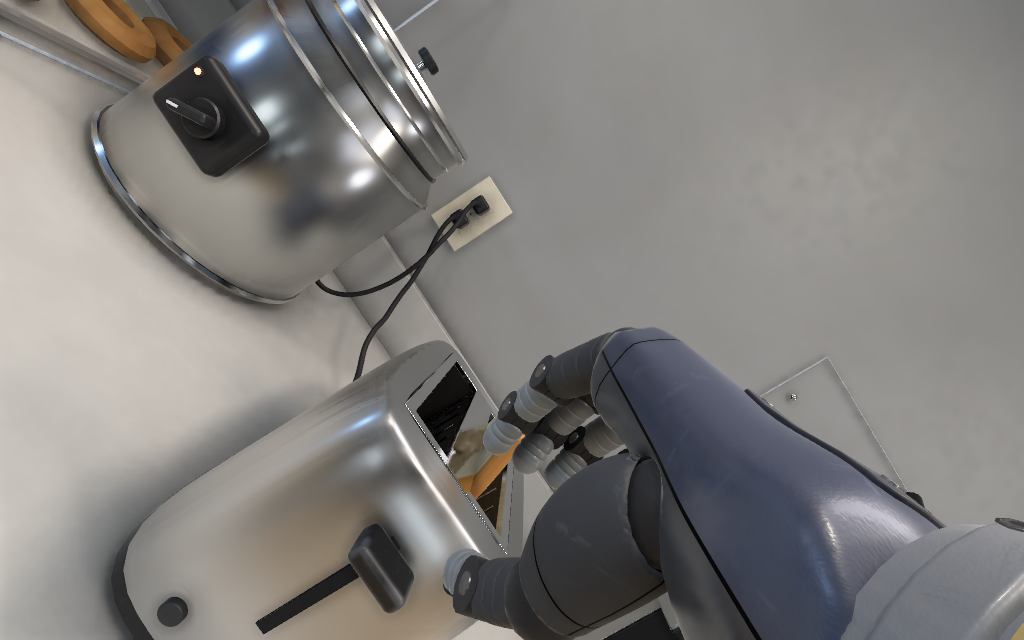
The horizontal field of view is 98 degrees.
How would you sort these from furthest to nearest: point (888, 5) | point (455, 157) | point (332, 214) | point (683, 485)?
point (888, 5) > point (455, 157) > point (332, 214) > point (683, 485)

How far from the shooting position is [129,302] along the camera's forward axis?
34.5 cm

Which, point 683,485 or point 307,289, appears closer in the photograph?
point 683,485

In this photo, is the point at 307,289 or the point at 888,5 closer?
the point at 307,289

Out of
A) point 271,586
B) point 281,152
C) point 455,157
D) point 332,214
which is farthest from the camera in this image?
point 455,157

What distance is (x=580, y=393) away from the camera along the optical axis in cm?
16.5

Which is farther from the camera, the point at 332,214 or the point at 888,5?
the point at 888,5

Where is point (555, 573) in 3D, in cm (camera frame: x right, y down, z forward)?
(1.0, 5.6, 9.9)

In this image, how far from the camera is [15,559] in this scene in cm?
20.7

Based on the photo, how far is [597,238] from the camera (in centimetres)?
74.2

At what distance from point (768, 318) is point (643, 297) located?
0.211 metres

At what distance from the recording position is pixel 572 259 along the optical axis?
74.7 cm

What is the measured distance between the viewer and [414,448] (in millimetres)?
226

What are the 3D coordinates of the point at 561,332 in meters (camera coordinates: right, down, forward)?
(0.084, 0.021, 0.760)

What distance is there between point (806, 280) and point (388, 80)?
27.66 inches

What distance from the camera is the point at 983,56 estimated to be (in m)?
0.693

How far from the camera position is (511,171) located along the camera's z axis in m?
0.736

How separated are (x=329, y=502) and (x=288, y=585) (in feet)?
0.154

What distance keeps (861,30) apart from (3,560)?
42.46 inches

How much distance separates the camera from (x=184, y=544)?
0.223 metres

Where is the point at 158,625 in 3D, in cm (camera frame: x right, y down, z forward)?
(-17.6, 15.2, 22.1)

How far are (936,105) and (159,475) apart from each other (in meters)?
1.082

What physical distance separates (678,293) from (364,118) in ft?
1.819
